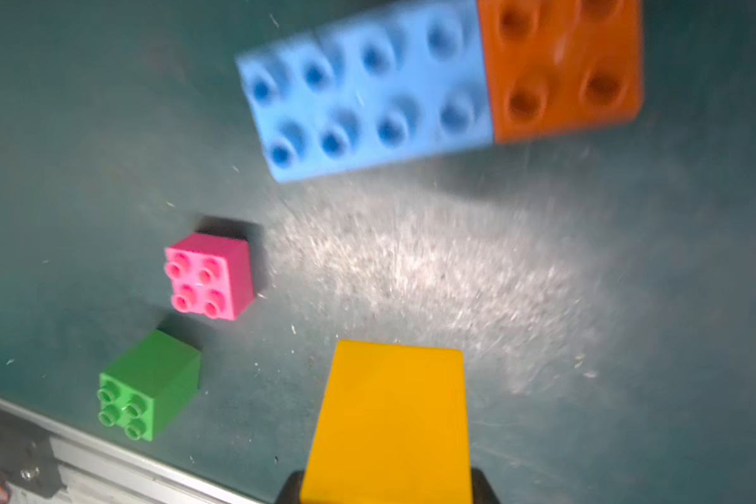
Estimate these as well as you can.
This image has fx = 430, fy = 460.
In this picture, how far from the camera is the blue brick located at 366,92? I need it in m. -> The camera is 0.108m from the blue brick located at 366,92.
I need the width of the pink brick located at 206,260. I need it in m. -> Roughly 0.038m.
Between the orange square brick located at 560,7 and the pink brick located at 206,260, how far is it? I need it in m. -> That's roughly 0.164m.
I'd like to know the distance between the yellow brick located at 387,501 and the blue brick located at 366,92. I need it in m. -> Roughly 0.086m.
